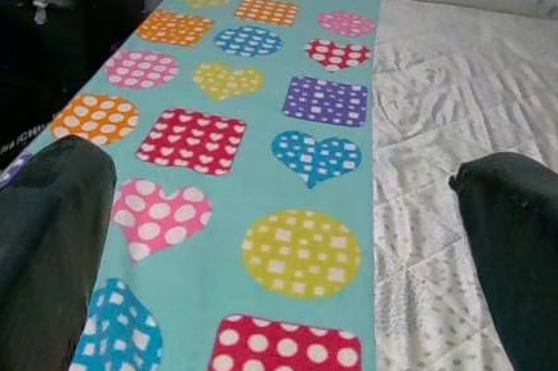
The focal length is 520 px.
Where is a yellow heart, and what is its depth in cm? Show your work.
Position in the image: (221, 81)
Endpoints: (195, 81), (263, 81)
Size in pixels = 263 - 195 = 68 px
Real size ≈ 12.0 cm
Distance = focal length * real size / size in pixels = 520 * 12.0 / 68 = 91.8 cm
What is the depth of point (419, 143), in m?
0.804
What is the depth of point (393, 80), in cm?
97.0
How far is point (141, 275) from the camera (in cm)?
56.2
